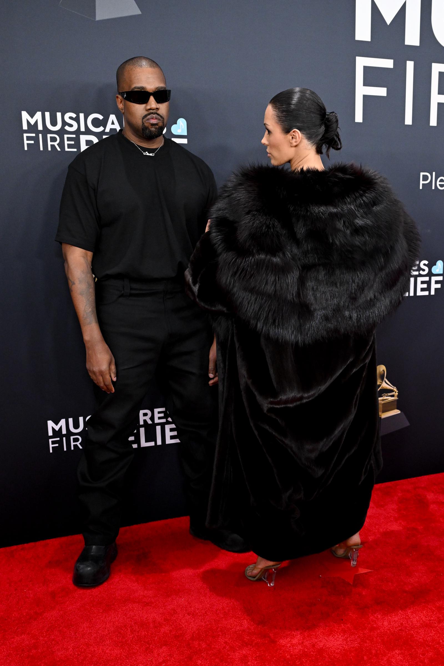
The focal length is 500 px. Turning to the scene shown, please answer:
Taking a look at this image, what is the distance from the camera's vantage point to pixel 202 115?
7.30ft

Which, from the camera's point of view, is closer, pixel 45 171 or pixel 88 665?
pixel 88 665

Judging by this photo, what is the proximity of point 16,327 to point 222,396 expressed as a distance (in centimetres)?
96

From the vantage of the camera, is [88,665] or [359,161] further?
[359,161]

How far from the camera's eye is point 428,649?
1.64 m

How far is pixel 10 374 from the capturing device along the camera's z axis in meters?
2.16

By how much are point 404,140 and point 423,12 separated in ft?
1.97

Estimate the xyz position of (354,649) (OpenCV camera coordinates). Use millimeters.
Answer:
(436, 1039, 1647)

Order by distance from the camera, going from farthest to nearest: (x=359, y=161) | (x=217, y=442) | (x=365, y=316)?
(x=359, y=161)
(x=217, y=442)
(x=365, y=316)

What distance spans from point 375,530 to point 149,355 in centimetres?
134

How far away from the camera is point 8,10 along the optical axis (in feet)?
6.27

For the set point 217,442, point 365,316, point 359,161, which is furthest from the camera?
point 359,161

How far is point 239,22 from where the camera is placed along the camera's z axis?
7.19 ft

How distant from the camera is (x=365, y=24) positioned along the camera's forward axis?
2.38 meters

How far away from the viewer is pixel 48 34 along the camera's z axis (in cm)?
196

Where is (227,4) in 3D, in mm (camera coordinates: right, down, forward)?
(26, -1418, 2162)

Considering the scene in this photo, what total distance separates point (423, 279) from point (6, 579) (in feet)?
8.09

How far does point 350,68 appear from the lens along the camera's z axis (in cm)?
240

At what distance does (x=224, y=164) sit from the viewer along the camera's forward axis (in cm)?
231

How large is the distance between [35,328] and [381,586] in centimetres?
176

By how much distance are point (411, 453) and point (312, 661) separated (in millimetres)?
1543

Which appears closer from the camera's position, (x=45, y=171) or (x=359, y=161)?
(x=45, y=171)

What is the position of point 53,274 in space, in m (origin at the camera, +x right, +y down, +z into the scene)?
(-0.72, -0.25, 2.15)
